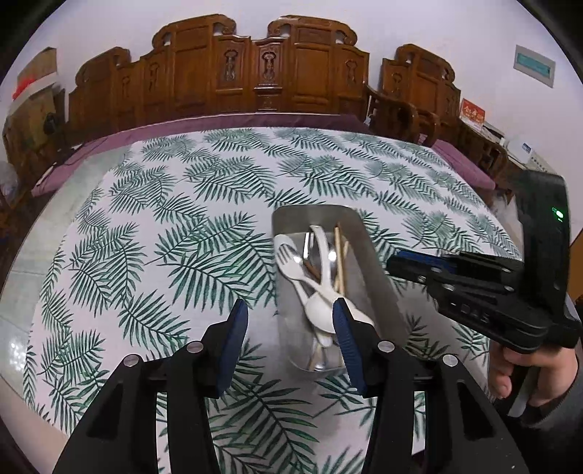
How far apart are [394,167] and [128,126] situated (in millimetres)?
1527

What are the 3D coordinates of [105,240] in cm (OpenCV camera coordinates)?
(-33.2, -1.3, 29.9)

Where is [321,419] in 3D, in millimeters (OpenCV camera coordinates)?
(30, 174, 177)

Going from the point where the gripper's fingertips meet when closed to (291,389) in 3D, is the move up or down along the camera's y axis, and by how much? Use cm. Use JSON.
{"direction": "down", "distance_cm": 11.0}

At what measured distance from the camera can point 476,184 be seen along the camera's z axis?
2.882 ft

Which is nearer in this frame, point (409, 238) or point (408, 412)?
point (408, 412)

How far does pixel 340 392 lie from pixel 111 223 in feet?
1.512

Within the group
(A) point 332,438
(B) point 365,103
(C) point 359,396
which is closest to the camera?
(A) point 332,438

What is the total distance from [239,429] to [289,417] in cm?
5.2

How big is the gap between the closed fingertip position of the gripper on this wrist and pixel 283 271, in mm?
148

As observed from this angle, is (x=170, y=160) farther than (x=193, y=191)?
Yes

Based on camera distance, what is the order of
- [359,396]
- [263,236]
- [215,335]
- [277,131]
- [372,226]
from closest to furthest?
[215,335]
[359,396]
[263,236]
[372,226]
[277,131]

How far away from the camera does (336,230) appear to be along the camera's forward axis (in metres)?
0.315

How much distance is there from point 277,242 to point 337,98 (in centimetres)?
123.4

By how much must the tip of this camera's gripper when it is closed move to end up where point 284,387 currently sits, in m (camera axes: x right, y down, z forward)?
(-0.007, 0.109, 0.068)

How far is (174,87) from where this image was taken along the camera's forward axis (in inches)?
36.91

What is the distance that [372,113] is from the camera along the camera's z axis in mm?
1042

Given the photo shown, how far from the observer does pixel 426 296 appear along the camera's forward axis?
0.281 m

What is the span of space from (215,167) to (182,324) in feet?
1.159

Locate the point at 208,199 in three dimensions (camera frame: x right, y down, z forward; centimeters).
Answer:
(-15.0, -8.8, 38.0)

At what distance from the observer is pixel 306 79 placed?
1.025m

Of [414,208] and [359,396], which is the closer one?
[359,396]

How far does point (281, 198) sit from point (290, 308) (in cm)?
21.2

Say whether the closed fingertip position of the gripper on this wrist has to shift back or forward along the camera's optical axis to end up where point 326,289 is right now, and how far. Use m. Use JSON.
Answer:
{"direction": "forward", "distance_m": 0.121}

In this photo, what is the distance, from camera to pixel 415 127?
714mm

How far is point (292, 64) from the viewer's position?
0.963m

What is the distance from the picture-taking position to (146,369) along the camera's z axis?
6.2 centimetres
